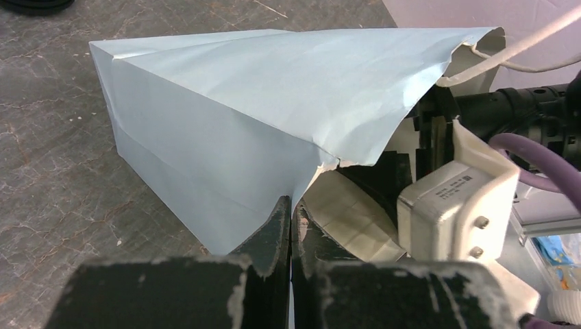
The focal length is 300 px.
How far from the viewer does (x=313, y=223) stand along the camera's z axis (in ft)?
0.35

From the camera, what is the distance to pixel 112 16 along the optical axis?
1.140ft

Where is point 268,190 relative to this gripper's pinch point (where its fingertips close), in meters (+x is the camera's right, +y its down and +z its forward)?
(-0.012, -0.005, 0.006)

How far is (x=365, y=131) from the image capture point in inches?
5.00

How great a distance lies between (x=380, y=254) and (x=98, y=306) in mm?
219

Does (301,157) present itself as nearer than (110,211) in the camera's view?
Yes

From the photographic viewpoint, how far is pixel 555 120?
17.1 centimetres

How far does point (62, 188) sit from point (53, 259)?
0.208ft

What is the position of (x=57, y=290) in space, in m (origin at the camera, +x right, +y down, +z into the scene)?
(-0.202, 0.106, 0.250)

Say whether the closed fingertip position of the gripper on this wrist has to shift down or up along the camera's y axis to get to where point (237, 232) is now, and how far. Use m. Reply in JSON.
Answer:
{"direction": "down", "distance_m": 0.024}

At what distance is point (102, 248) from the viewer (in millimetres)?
275

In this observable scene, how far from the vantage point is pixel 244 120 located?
15.6 centimetres

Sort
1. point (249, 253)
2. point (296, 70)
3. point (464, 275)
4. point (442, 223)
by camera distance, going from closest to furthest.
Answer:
point (464, 275) < point (249, 253) < point (442, 223) < point (296, 70)

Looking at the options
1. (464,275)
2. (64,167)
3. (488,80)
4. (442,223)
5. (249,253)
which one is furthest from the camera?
(64,167)

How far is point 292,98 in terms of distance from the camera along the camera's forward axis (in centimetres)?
15.3

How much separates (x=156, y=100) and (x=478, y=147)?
203 mm

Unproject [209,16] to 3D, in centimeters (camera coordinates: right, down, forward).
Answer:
(-12.4, -21.6, 42.5)

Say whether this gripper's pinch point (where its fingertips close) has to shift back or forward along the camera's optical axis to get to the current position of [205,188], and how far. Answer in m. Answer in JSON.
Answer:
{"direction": "forward", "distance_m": 0.049}

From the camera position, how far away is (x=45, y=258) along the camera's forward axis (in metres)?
0.25

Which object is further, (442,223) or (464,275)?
(442,223)

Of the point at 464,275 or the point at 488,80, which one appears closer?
the point at 464,275

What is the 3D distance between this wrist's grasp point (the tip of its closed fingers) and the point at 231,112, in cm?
5.9

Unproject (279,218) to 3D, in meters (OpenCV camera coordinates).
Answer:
(-0.006, 0.020, 0.109)

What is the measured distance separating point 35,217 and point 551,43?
33.70 inches

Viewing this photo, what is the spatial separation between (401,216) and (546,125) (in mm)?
111

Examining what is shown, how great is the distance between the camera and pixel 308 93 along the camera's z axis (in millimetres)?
153

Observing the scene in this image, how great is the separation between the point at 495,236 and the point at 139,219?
0.30 m
